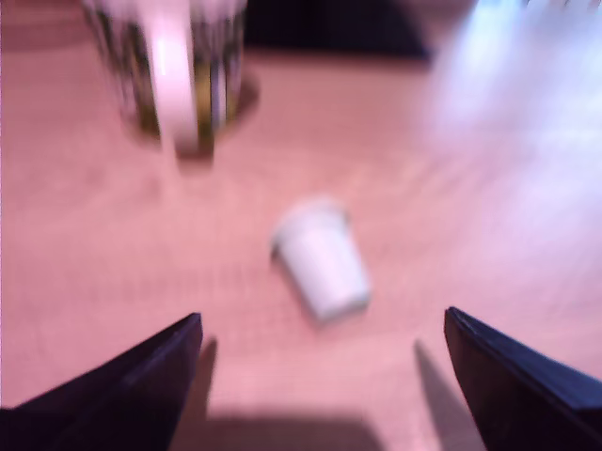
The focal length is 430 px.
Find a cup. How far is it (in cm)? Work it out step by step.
Pixel: (312, 241)
Opposite edges: (290, 272), (356, 247)
Span in pixels = √((356 − 290)² + (272 − 247)²) = 71 px
Actual span ≈ 2.9 cm
Depth = focal length × actual span / span in pixels = 430 × 2.9 / 71 = 17.6 cm
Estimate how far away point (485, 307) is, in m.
0.18
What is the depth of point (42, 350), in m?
0.15
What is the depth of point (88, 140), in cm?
23.5
